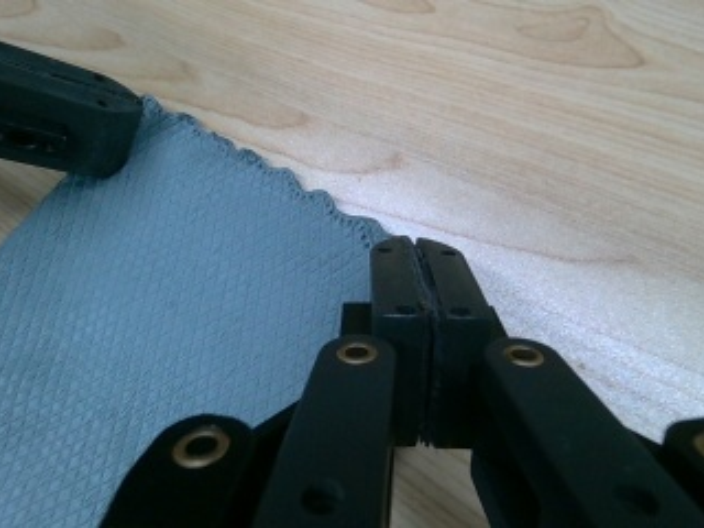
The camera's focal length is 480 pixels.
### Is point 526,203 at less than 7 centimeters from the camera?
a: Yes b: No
b

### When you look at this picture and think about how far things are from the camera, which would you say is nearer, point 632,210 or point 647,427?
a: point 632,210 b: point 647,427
b

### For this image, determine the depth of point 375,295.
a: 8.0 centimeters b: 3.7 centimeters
a

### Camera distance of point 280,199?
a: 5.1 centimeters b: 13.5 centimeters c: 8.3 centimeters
b

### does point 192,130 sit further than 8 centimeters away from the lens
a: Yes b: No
a

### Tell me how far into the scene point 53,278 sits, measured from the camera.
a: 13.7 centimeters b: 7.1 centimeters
a

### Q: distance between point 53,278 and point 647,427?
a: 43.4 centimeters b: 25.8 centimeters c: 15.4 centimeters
c

